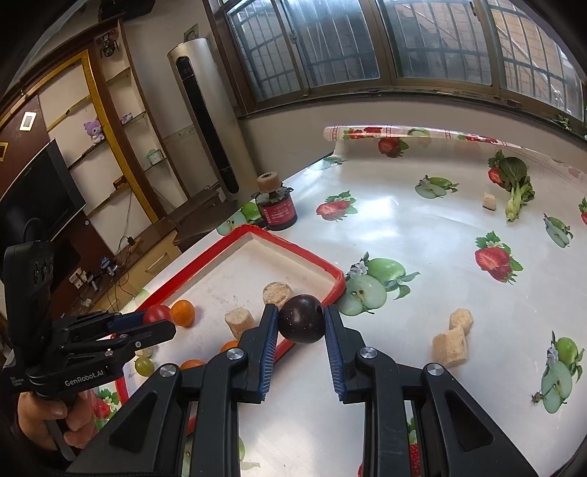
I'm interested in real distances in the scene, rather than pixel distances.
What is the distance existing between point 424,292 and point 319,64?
1.726 meters

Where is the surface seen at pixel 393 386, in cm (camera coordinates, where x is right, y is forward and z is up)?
(2.9, 5.6, -4.1)

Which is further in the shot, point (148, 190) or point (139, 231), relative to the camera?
point (139, 231)

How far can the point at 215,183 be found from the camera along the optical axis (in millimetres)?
2072

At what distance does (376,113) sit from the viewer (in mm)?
1064

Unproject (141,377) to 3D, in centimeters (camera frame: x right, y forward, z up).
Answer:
(-20.9, 21.0, -16.5)

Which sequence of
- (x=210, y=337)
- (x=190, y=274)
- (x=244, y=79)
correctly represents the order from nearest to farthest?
(x=210, y=337)
(x=190, y=274)
(x=244, y=79)

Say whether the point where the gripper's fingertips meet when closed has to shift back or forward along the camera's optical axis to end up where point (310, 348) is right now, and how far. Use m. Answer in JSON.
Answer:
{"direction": "forward", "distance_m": 0.079}

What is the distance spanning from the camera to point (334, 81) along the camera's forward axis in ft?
4.122

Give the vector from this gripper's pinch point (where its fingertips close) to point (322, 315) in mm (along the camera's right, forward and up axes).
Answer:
(11, -12, 3)

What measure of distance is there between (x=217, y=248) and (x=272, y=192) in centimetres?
12.3

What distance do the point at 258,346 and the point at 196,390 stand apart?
0.030m

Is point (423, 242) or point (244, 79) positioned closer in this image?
point (423, 242)

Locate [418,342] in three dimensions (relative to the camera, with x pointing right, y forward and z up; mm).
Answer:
(111, 178, -84)

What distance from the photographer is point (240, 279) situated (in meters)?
0.304

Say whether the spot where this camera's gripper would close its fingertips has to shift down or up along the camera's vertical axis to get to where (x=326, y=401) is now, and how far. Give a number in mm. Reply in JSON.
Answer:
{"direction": "down", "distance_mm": 92}

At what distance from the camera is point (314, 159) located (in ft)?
5.348

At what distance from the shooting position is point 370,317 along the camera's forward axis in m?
0.215

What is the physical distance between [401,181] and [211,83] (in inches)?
70.39

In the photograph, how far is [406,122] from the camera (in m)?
0.983

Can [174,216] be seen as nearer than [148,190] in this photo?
Yes

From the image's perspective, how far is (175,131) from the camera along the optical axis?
5.354 feet

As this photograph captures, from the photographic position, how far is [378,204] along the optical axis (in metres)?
0.355

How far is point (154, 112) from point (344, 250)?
211.0 centimetres

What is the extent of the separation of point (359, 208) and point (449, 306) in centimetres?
21.7

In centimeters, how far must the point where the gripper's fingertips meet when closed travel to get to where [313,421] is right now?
10.9

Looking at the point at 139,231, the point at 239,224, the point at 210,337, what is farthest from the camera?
the point at 139,231
